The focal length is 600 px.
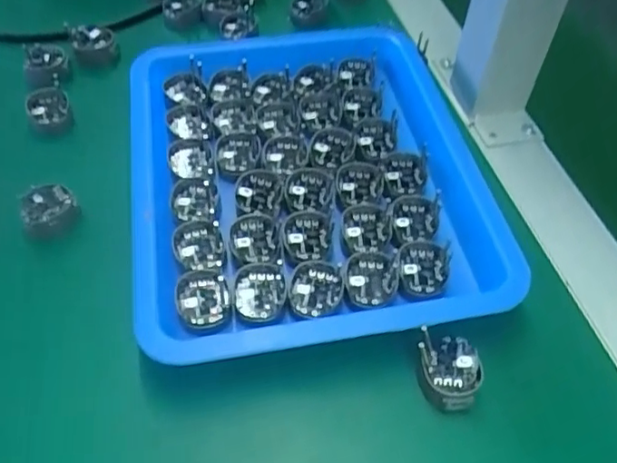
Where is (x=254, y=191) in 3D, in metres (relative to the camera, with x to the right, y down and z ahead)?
(-0.028, -0.021, 0.313)

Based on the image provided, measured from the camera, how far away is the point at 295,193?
31.2cm

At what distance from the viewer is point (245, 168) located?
32.8 cm

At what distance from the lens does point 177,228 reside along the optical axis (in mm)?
297

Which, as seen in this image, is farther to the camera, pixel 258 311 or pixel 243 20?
pixel 243 20

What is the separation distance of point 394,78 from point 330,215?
107mm

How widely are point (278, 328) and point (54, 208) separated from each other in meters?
0.14

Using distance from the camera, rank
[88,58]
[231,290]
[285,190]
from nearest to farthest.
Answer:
[231,290], [285,190], [88,58]

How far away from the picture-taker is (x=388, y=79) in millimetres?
363

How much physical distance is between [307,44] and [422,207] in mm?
144

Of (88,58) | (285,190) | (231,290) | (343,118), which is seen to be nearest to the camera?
(231,290)

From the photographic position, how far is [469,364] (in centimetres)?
25.6

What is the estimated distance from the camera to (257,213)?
0.997 feet

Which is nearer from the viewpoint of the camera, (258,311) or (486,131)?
(258,311)

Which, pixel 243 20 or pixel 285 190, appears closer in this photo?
pixel 285 190

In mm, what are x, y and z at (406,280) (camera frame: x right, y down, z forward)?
(46, 23, 284)

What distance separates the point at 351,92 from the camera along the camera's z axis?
1.198 feet

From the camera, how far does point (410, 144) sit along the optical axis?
1.086ft

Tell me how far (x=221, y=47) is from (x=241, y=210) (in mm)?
119

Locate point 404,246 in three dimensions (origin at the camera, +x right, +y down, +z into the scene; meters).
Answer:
(0.047, 0.007, 0.296)

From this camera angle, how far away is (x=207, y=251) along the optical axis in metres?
0.29

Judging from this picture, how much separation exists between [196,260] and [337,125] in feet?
0.41

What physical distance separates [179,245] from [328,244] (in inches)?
2.82
